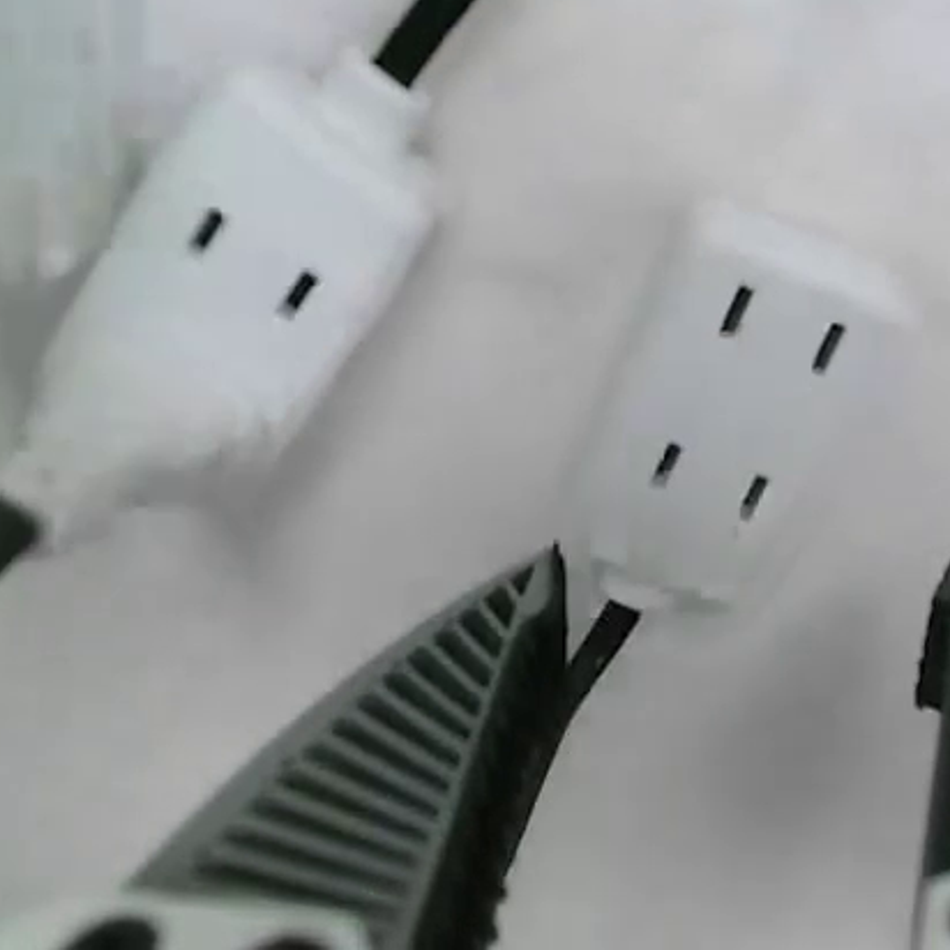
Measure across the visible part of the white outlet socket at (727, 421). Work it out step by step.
Physical span ≈ 3.4 cm
Opposite edges: (618, 375), (836, 468)
Span in pixels = √((836 − 618)² + (468 − 375)²) = 237 px
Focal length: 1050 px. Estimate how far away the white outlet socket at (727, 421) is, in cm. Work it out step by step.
Distance from the camera = focal length × physical span ÷ span in pixels = 1050 × 3.4 ÷ 237 = 15.1 cm
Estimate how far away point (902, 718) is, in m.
0.17
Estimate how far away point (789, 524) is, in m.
0.15
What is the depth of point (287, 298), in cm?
12.9
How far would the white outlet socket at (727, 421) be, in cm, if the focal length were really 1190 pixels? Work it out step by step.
Distance from the camera = focal length × physical span ÷ span in pixels = 1190 × 3.4 ÷ 237 = 17.1 cm
